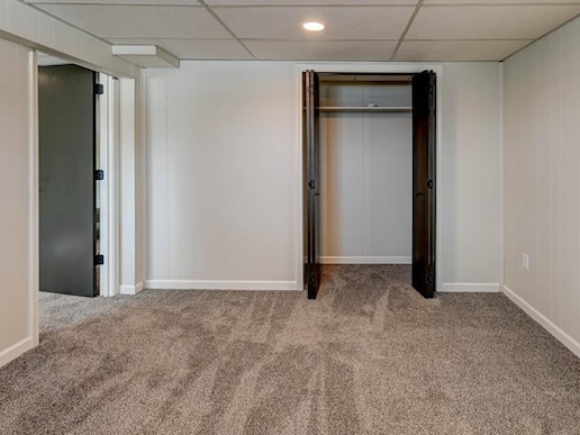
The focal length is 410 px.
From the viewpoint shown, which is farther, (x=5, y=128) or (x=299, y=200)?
(x=299, y=200)

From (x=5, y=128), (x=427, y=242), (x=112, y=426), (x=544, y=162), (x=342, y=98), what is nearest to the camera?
(x=112, y=426)

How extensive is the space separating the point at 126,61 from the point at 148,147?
80 centimetres

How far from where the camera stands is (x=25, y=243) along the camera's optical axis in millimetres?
2672

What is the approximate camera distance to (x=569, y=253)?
266 cm

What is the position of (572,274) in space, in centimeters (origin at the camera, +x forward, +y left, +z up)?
(263, -183, -37)

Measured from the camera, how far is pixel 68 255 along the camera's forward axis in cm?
389

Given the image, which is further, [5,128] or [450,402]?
[5,128]

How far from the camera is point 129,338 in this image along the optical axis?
2873mm

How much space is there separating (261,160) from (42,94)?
6.72 feet

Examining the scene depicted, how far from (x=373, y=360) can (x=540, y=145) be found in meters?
2.03

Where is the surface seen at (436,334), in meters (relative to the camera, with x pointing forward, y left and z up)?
(2.88, -1.03, -0.82)

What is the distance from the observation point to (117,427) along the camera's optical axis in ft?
6.14

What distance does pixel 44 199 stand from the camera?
3892mm

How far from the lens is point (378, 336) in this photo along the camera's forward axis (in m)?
2.86

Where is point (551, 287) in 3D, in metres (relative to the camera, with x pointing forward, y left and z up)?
(2.91, -1.87, -0.50)

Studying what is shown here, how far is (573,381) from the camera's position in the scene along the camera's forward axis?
222cm

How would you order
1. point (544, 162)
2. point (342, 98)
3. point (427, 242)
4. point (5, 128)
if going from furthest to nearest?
1. point (342, 98)
2. point (427, 242)
3. point (544, 162)
4. point (5, 128)

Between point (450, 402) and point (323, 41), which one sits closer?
point (450, 402)

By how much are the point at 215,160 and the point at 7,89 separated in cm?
180

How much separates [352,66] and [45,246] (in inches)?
131

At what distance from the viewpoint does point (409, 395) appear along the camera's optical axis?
82.6 inches

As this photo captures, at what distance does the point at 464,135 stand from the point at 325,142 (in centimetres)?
175
